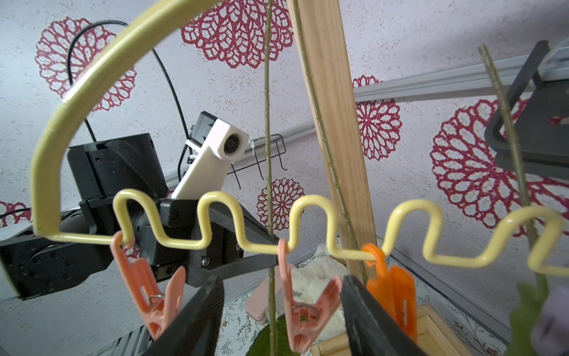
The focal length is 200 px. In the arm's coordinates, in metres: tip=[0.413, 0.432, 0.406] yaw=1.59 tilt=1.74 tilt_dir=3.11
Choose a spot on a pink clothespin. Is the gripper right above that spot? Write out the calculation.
Pink clothespin: at (303, 311)
Where the gripper would land: (283, 287)
Error right in the image ≈ 0.003 m
Error up in the image ≈ 0.014 m, after correcting for the viewing angle (in raw pixels, the point is below the landing spot)
Image right, in the arm's axes = (cos(yaw), sin(yaw)) = (cos(1.59), sin(1.59)) = (-0.019, 1.000)
Image up, in the arm's axes = (-sin(yaw), cos(yaw)) = (-1.000, -0.019)
Move = error right * image right + error up * image up = 0.003 * (-0.019, 1.000) + 0.014 * (-1.000, -0.019) = (-0.014, 0.003) m
Target = tip + move = (0.413, 0.432) + (-0.014, 0.003) = (0.399, 0.435) m
Length of the move = sqrt((-0.014)^2 + 0.003^2) = 0.014 m
Lined up (within 0.02 m)? 0.014 < 0.02, so yes
